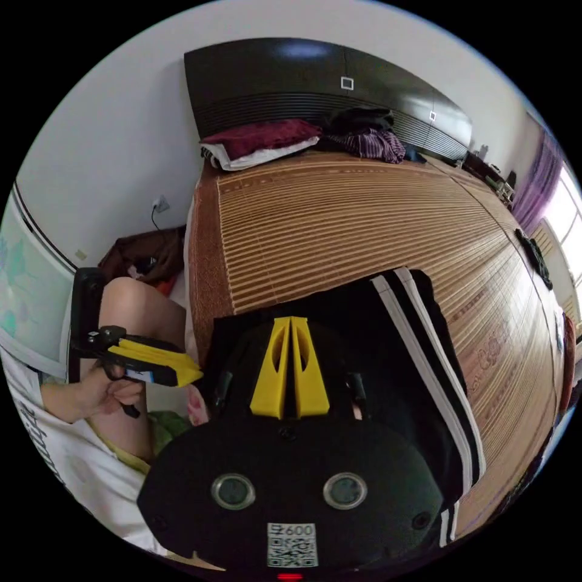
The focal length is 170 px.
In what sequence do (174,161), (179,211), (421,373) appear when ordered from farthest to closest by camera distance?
(179,211)
(174,161)
(421,373)

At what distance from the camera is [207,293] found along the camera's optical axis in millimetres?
231

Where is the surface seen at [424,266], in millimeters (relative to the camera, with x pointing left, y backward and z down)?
(-244, -247, -57)

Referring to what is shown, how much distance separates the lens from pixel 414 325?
0.161 metres

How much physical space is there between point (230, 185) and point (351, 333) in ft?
1.419

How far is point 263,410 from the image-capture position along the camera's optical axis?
2.24 inches

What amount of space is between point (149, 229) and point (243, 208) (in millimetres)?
1278

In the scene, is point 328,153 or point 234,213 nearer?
point 234,213

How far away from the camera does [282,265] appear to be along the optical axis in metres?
0.248

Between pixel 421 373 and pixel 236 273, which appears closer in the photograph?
pixel 421 373

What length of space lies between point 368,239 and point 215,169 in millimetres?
505

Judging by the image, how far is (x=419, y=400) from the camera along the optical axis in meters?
0.130

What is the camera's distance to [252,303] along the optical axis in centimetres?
22.3

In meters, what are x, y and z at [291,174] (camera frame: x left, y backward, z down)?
(-0.007, -0.374, -0.317)

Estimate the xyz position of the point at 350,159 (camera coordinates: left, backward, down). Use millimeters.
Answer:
(-203, -433, -456)

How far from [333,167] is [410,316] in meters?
0.461

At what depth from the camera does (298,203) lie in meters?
0.315

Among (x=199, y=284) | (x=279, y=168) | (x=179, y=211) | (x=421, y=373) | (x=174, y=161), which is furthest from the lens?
(x=179, y=211)

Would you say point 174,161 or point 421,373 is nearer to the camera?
point 421,373

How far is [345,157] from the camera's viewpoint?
44.1 centimetres

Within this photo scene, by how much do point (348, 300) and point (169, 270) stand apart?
3.851 feet

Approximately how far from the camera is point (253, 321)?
187mm

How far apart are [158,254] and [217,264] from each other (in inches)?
44.94
